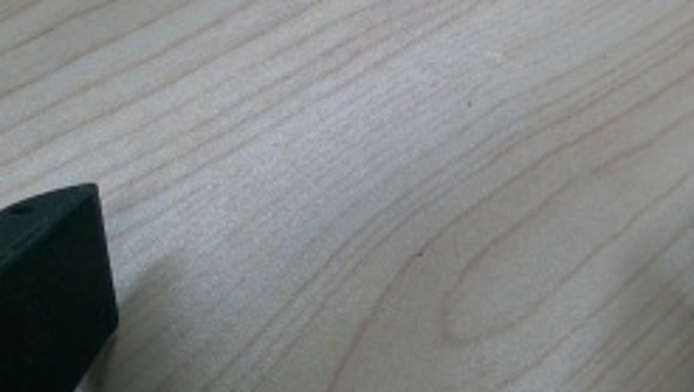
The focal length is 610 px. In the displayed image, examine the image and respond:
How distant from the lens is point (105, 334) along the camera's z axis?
6.8 centimetres

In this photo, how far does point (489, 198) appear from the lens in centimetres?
8.4

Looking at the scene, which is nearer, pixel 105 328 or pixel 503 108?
pixel 105 328

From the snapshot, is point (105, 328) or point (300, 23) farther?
point (300, 23)

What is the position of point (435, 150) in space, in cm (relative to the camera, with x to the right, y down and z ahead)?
(1.3, -0.6, 8.7)

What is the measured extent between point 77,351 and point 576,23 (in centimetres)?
8.4

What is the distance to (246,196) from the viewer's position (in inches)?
3.31

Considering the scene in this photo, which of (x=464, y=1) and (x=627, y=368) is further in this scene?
(x=464, y=1)

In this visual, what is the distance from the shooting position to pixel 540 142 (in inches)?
3.44

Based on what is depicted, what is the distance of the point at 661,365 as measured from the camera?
7.4cm

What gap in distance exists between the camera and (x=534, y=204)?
0.273 feet

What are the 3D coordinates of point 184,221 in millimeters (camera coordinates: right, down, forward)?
(-22, 3, 83)

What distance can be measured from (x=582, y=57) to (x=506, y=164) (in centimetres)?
2.3

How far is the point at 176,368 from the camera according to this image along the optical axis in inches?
2.94

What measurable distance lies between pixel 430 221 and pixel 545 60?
0.03 meters

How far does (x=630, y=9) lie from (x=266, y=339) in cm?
7.6

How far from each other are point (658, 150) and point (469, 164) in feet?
0.09

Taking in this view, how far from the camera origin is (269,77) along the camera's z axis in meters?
0.09

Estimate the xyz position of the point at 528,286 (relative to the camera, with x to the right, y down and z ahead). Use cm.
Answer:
(2.4, 1.2, 7.9)

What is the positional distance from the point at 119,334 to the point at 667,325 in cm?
6.9

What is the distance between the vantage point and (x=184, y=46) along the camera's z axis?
0.10 m
